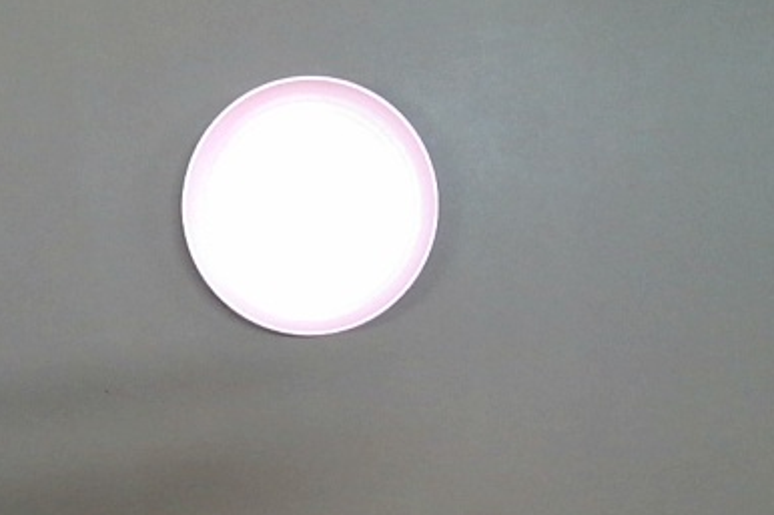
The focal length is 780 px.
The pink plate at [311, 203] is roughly 20 cm across.
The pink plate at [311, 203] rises 2 cm from the table.
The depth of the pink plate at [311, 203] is 61 cm.
